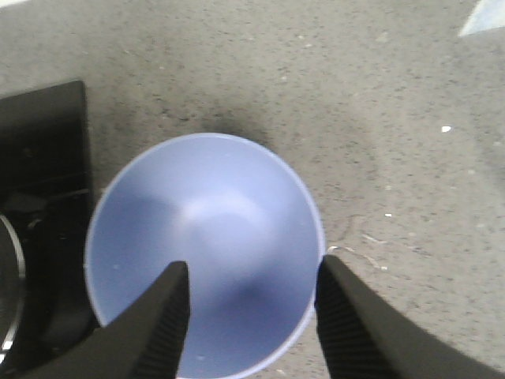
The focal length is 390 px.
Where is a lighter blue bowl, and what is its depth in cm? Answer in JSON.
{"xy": [203, 251], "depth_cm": 30.0}
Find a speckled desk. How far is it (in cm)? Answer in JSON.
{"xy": [394, 118], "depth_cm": 31.5}
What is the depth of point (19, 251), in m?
0.324
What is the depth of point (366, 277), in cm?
28.8
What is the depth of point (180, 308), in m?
0.100
